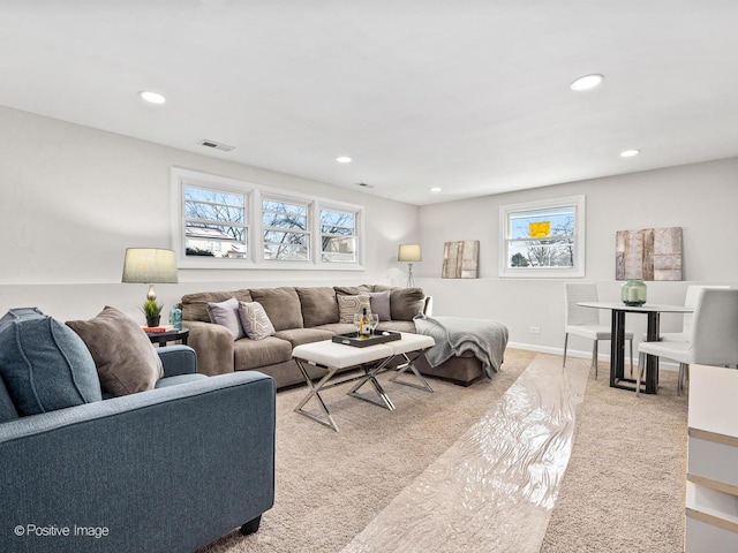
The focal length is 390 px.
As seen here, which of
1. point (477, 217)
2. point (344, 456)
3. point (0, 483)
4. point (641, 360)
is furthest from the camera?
point (477, 217)

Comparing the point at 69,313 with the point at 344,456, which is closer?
the point at 344,456

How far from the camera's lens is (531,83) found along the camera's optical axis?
2.49m

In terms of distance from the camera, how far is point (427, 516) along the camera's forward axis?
1701 mm

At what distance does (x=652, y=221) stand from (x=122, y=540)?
5468 mm

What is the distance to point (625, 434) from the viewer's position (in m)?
2.57

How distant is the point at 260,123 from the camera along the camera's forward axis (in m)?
3.21

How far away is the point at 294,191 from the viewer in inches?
193

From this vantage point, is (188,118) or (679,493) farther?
(188,118)

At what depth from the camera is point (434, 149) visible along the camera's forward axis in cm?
380

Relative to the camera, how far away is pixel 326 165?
14.5ft

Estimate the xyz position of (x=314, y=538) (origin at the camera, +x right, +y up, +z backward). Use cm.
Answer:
(-22, -106, -156)

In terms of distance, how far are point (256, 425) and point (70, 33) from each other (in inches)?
87.4

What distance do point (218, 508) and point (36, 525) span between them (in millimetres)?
545

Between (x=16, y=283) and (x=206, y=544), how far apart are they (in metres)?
2.75

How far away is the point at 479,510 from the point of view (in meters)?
1.75

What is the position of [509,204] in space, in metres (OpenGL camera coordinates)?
(2.07, 1.06, -5.71)

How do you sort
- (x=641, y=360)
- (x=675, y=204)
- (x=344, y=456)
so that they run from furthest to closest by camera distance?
(x=675, y=204) > (x=641, y=360) > (x=344, y=456)

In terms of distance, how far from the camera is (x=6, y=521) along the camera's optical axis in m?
0.98

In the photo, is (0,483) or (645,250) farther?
(645,250)

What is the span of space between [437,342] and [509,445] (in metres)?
1.43

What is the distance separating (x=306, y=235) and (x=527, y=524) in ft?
13.6

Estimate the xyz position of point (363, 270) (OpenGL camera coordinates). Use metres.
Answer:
(-0.08, 0.10, -5.86)
